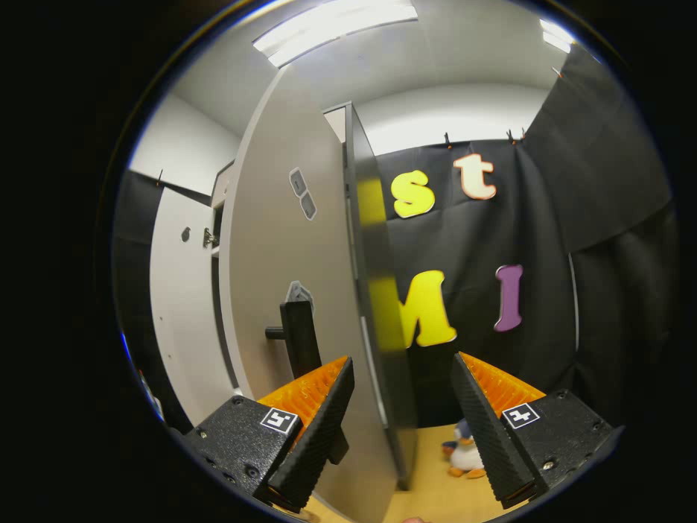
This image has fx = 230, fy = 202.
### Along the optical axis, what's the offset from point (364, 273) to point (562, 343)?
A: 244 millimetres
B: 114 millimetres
A: 244 millimetres

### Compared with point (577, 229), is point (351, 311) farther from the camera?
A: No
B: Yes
A: No

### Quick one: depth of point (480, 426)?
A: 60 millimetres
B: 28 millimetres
A: 60 millimetres

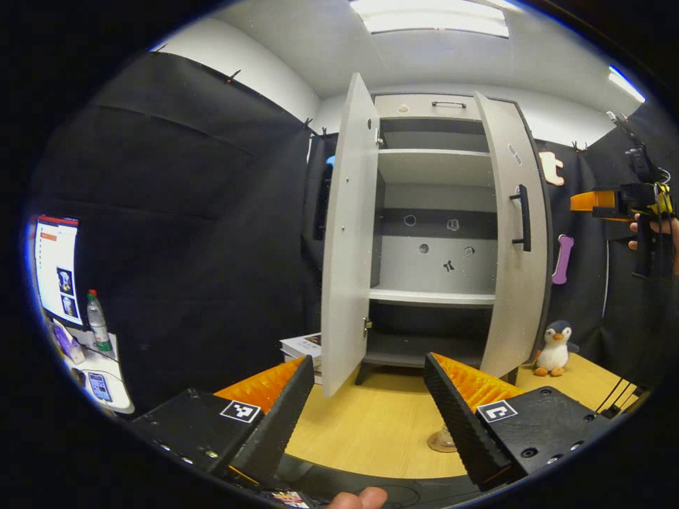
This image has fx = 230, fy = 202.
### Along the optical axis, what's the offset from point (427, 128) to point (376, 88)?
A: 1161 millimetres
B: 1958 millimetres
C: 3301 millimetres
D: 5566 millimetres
A: 1161 millimetres

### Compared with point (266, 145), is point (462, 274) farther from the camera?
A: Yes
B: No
B: No

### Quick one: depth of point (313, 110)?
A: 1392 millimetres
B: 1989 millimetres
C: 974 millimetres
B: 1989 millimetres

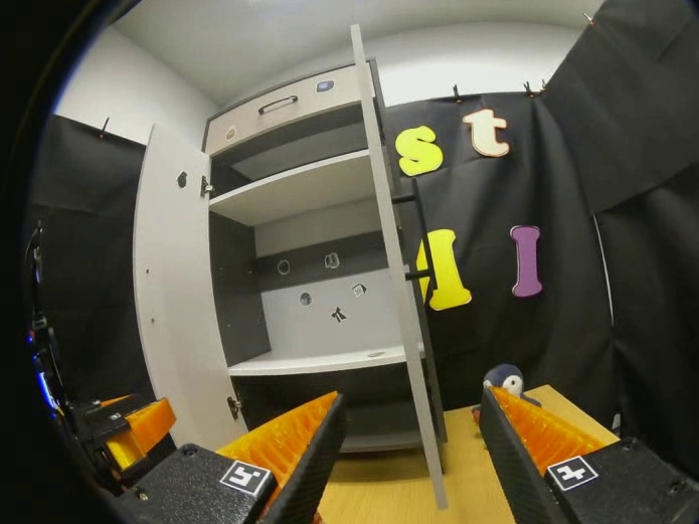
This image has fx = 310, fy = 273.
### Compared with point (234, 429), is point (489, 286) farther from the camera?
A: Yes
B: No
A: Yes

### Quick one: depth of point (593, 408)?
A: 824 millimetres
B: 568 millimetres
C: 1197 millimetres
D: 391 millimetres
A: 824 millimetres

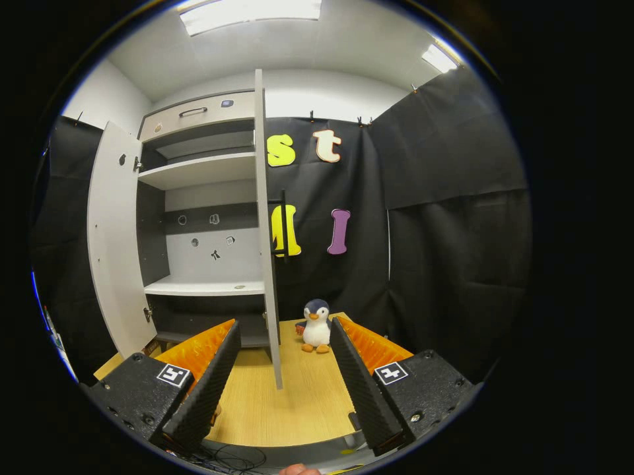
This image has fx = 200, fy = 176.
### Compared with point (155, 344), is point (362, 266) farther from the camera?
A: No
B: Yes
B: Yes

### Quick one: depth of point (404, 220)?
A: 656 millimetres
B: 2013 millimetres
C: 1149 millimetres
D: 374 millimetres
C: 1149 millimetres

